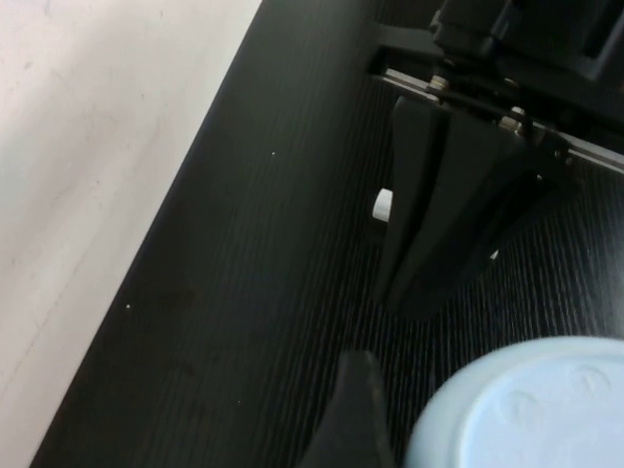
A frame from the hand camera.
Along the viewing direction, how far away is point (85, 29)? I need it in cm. Estimated at 24.2 cm.
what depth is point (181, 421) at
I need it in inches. It's about 12.1 in away.
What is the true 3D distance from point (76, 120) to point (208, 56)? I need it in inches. Around 6.8 in, point to point.
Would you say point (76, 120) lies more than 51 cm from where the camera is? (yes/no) No.
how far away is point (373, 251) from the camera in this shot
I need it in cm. Its depth is about 38.1 cm.
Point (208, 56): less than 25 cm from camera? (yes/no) No.
